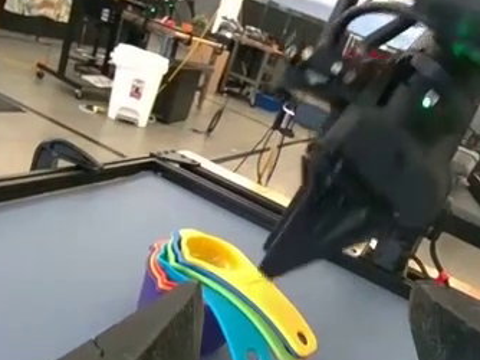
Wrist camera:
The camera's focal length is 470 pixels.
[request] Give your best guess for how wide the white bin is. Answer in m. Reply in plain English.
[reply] Probably around 0.37 metres.
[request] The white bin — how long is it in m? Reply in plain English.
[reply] Probably 0.58 metres.
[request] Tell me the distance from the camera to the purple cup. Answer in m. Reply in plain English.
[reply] The depth is 0.35 metres.
